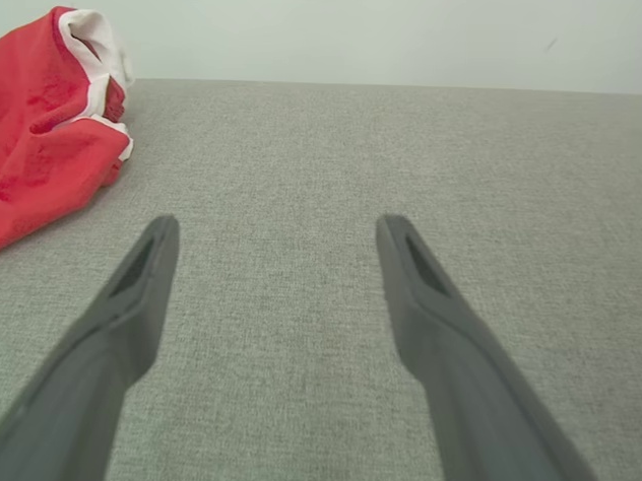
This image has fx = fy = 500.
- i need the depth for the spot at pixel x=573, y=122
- 38.1 centimeters.
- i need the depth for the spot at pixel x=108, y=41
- 31.9 centimeters.
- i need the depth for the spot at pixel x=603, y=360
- 21.4 centimeters.
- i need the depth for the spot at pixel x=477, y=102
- 41.0 centimeters.
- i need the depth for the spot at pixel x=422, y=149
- 33.6 centimeters.
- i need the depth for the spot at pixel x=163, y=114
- 38.3 centimeters.
